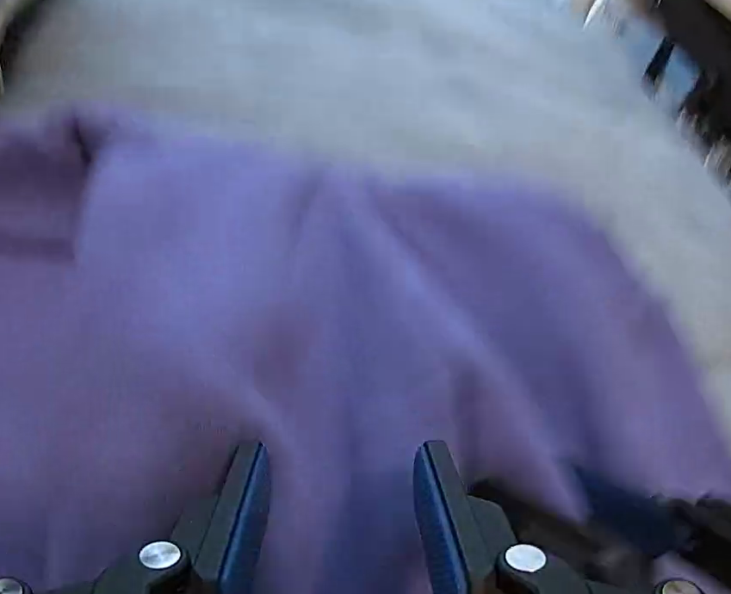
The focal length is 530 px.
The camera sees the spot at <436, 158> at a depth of 34.1 centimetres.
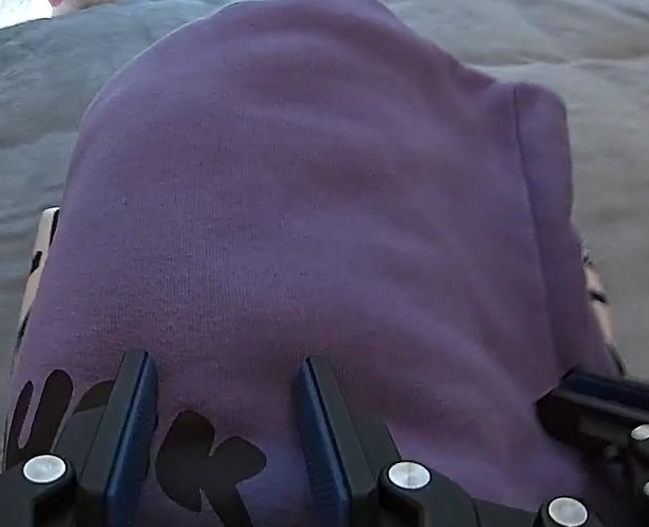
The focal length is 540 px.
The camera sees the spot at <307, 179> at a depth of 15.2 centimetres.
